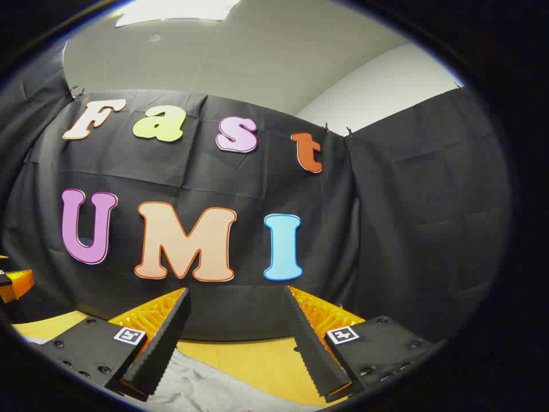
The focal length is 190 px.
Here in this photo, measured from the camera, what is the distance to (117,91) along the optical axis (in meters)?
0.506

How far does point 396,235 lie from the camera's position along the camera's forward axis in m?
0.792

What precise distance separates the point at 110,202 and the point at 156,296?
446mm

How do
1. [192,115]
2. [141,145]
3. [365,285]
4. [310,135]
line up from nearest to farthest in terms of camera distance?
[141,145]
[192,115]
[365,285]
[310,135]

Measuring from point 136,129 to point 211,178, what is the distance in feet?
1.437

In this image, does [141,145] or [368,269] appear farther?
[368,269]

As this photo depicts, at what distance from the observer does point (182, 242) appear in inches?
23.46

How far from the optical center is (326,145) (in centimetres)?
119.3

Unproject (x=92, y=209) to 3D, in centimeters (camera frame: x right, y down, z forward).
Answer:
(-65.9, 1.0, 42.8)

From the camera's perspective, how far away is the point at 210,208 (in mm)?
687

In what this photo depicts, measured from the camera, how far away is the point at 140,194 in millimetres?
551

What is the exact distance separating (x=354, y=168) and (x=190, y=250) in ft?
3.769

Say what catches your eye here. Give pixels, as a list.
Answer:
- yellow table [250, 357]

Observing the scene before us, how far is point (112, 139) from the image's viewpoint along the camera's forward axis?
49.9 cm

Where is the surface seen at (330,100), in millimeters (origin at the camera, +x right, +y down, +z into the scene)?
(967, -1847, 2356)

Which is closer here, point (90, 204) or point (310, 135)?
point (90, 204)

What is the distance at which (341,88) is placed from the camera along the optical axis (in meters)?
2.172

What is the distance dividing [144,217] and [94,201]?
23.0 centimetres
